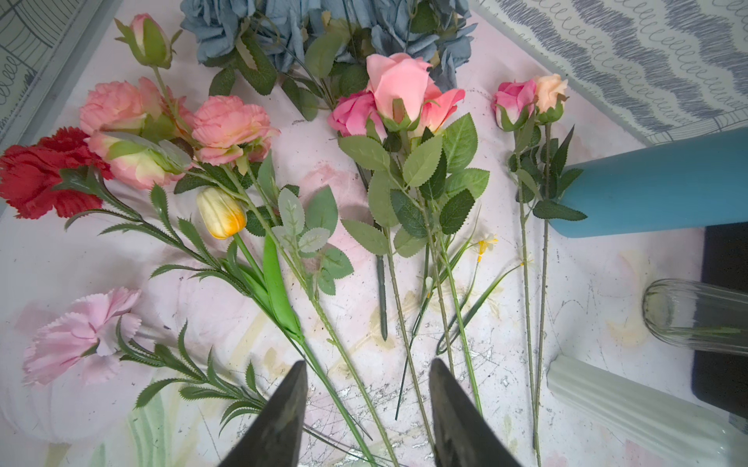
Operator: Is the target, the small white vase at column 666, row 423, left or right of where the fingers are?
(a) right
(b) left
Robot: (a)
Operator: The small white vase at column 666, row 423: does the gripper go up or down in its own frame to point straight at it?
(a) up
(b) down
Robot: (b)
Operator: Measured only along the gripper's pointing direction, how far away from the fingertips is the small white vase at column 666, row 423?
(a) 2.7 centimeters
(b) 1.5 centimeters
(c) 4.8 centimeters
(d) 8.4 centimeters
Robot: (d)
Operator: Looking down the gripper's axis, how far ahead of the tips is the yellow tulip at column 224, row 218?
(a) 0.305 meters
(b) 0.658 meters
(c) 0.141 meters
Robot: (c)
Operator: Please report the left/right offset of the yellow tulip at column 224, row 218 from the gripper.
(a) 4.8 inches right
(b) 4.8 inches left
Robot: (b)
